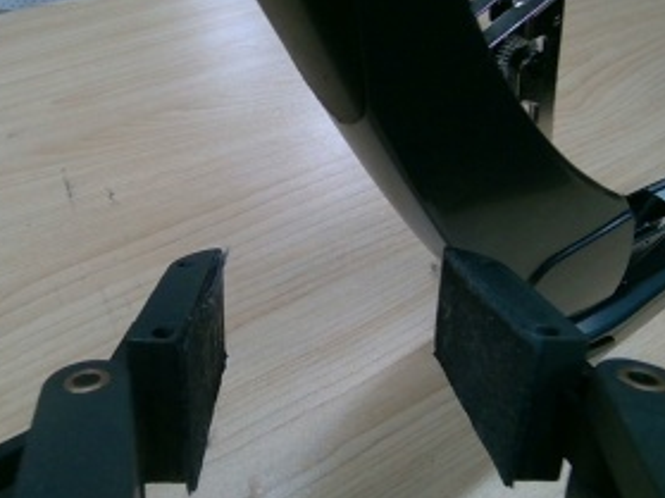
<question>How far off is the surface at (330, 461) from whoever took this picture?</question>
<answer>~18 cm</answer>
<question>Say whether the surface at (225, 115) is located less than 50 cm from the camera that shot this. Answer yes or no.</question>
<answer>yes</answer>
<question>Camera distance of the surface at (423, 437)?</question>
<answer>~19 cm</answer>
